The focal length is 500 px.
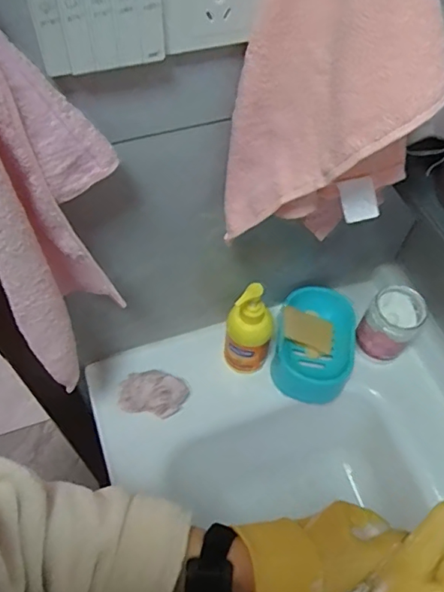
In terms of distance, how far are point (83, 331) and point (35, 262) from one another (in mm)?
263

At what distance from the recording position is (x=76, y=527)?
374 millimetres

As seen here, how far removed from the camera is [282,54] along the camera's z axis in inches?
14.93

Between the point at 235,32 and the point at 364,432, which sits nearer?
the point at 235,32

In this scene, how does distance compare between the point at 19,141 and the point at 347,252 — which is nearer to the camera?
the point at 19,141

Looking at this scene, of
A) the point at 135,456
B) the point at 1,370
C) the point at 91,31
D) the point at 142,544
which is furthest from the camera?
the point at 1,370

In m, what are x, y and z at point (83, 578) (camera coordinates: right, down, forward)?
(-0.099, 0.201, 0.359)

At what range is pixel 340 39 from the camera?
0.349m

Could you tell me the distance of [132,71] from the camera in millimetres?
372

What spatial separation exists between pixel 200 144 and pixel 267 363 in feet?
1.230

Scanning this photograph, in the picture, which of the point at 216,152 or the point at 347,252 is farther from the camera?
the point at 347,252

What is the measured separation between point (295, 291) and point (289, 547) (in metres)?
0.426

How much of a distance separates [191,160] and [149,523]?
1.043 feet

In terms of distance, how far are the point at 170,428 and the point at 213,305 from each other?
0.604 ft

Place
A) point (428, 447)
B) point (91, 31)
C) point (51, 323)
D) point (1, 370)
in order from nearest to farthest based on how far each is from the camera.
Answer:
point (91, 31)
point (51, 323)
point (428, 447)
point (1, 370)

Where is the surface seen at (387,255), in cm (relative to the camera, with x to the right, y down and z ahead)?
(25.9, -6.4, 79.4)

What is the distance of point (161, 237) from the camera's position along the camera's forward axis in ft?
1.825

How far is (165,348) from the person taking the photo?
0.747m

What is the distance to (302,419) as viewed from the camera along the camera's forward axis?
75.2 cm

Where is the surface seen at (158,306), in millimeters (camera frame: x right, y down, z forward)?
(-85, 14, 677)

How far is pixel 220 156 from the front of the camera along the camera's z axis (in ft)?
1.613

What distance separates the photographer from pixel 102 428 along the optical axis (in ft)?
2.143
